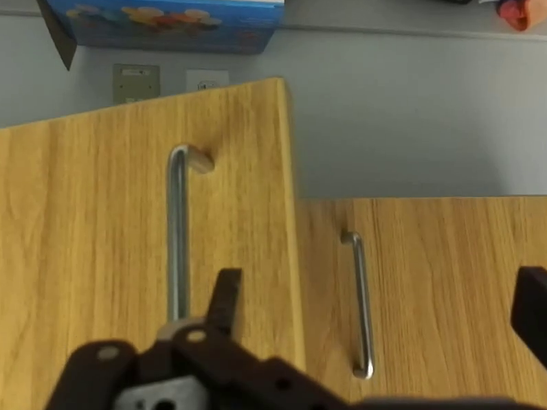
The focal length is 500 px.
Looking at this photo, is the shut door near column 454, row 269 or the spot at column 251, row 245 farther from where the picture was taken?
The shut door near column 454, row 269 sits farther back.

How far apart are the shut door near column 454, row 269 and the spot at column 436, row 312 in real space, point to point?
About 0.039 meters, straight-line.

Tell me the distance from the viewpoint to the door standing ajar near column 62, row 237.
The camera is 0.239 meters from the door standing ajar near column 62, row 237.

Under 0.1 meters from the camera, the metal handle near column 177, row 228? Write 1 for yes and 0 for no.
0

Looking at this photo, what's the depth of the spot at column 541, row 68?
Close to 0.945 meters.

How far back from the spot at column 148, row 3 is the spot at column 521, row 167 along the optical axis?
Something like 0.225 meters.

